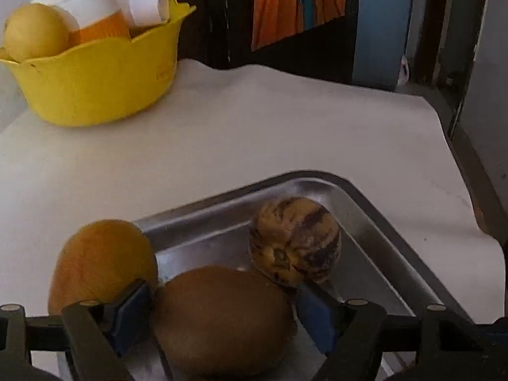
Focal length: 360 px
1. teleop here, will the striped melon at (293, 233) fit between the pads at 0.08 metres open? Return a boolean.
True
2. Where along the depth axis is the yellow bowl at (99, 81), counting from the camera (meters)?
0.288
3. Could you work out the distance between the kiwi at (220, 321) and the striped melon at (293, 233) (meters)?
0.071
